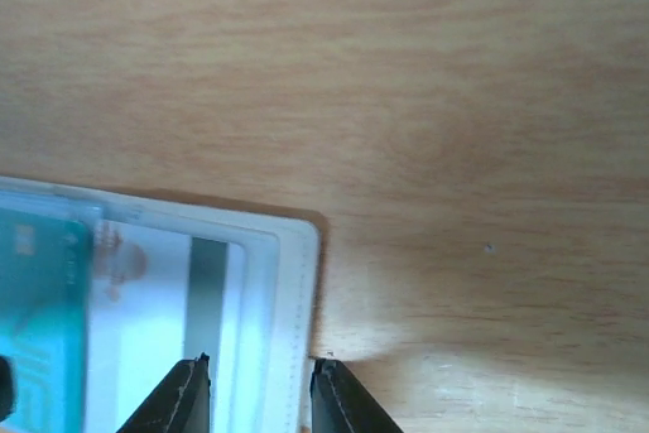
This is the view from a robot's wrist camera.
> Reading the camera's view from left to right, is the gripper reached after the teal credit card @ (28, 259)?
Yes
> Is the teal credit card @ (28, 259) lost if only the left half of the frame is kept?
No
